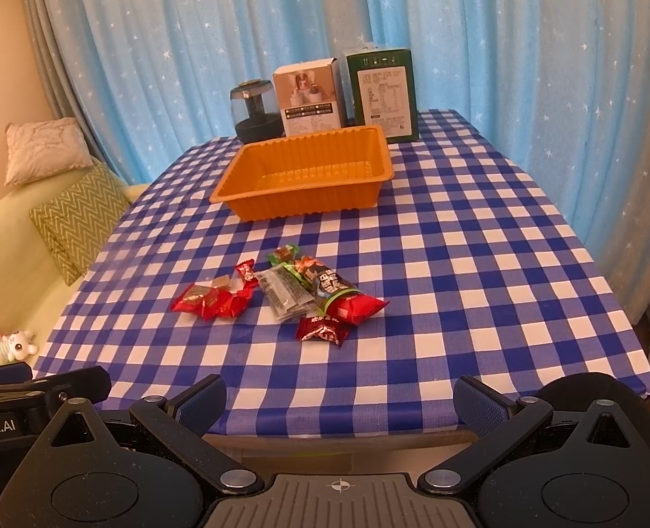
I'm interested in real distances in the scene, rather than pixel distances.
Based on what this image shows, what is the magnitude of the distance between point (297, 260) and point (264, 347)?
11.4cm

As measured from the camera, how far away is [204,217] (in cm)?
60.8

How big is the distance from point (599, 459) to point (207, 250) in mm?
535

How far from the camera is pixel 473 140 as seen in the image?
0.671 meters

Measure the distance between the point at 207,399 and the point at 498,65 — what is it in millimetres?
1051

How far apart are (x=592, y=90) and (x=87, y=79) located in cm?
189.7

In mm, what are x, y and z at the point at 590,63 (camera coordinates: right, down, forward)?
(701, -571, 621)

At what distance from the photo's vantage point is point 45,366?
0.389 m

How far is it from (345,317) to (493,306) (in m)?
0.158

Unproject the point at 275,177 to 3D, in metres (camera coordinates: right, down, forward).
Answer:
(-0.097, -0.168, 0.663)

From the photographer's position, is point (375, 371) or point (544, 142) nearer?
point (375, 371)

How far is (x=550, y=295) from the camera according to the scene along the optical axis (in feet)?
1.080

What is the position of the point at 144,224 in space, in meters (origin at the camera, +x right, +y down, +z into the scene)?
(-0.366, -0.086, 0.643)

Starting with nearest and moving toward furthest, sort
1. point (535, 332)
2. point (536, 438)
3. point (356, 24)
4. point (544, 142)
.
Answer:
1. point (536, 438)
2. point (535, 332)
3. point (356, 24)
4. point (544, 142)

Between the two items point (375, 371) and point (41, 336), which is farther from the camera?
point (41, 336)

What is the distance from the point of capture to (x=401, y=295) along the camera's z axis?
0.378 m

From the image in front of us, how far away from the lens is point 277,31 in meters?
0.897

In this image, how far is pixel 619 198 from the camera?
867 millimetres

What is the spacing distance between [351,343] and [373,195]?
250mm

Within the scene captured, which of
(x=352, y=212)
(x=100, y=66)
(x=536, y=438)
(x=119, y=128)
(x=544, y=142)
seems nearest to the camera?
(x=536, y=438)

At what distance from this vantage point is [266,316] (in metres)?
0.391

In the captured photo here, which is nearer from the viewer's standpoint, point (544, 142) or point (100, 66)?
point (544, 142)

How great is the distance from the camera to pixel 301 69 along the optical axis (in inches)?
27.26
